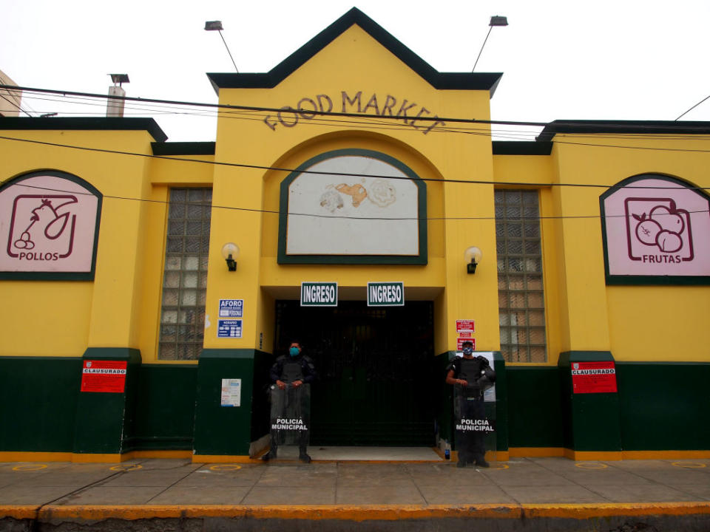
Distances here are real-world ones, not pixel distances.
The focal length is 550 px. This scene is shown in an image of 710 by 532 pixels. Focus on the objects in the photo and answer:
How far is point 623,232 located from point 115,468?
10.2 m

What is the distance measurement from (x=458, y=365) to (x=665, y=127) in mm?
6293

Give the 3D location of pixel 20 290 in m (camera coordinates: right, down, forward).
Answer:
(-6.35, 0.47, 10.52)

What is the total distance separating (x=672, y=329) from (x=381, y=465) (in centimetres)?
606

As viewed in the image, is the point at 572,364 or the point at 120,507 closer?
the point at 120,507

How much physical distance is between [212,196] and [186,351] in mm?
3072

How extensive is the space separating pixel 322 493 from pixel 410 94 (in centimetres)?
751

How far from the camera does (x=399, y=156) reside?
11.1 meters

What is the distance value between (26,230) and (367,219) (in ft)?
21.6

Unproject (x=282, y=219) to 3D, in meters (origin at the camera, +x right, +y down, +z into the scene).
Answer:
(-1.38, -0.90, 10.60)

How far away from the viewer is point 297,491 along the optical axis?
762 centimetres

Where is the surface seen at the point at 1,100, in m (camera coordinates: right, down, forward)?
(-10.48, -4.91, 16.42)

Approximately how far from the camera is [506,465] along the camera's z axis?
9445 millimetres

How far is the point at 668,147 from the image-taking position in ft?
36.2

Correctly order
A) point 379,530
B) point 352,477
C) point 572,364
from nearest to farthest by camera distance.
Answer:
point 379,530 < point 352,477 < point 572,364

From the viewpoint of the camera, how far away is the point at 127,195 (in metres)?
10.7

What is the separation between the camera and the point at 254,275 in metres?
10.3

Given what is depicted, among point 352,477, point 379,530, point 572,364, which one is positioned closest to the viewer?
point 379,530

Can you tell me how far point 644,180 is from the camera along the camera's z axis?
10961mm

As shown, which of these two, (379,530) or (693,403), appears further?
(693,403)

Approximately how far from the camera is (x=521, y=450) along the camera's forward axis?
1032 cm

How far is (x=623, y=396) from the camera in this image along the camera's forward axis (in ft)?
33.4
